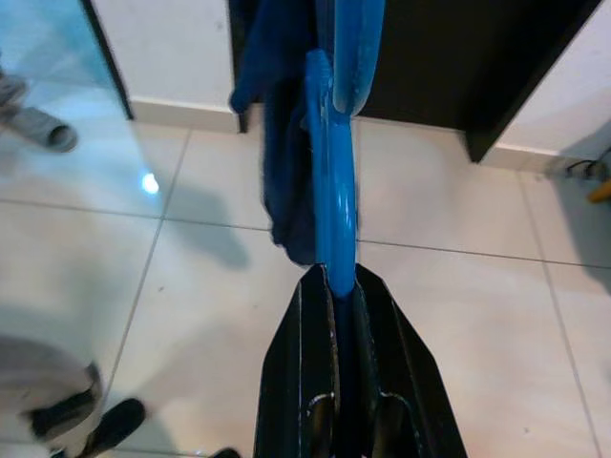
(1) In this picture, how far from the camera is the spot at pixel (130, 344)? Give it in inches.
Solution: Its depth is about 34.8 inches.
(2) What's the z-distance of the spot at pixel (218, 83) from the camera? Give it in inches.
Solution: Approximately 40.2 inches.
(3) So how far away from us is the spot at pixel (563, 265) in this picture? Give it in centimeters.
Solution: Close to 101.7 centimeters.
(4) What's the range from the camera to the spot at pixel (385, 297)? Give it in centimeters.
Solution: 8.3 centimeters.
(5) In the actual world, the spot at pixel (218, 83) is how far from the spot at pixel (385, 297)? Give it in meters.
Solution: About 1.046 meters.
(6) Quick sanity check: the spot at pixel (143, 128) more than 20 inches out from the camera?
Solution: Yep
